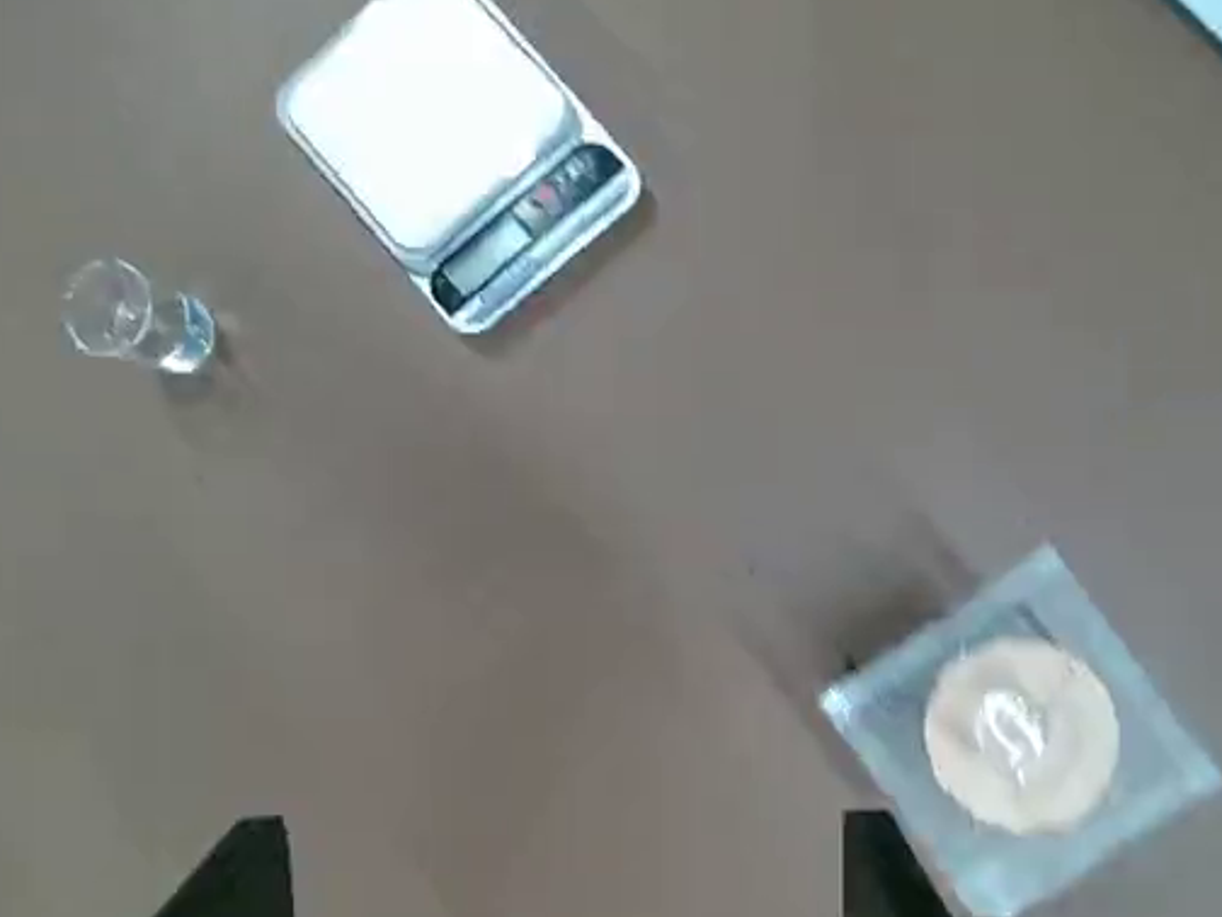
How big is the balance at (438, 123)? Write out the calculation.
Physical size ≈ 20.2 cm
Edge pixels: (352, 23), (562, 268)
Size in pixels = √((562 - 352)² + (268 - 23)²) = 323 px
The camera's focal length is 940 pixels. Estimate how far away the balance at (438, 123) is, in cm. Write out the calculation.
Distance from the camera = focal length · physical size / size in pixels = 940 · 20.2 / 323 = 58.8 cm
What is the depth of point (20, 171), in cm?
64.4
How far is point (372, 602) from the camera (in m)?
0.59
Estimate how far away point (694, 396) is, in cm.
57.5
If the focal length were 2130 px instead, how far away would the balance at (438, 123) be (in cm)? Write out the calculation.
Distance from the camera = focal length · physical size / size in pixels = 2130 · 20.2 / 323 = 133.2 cm
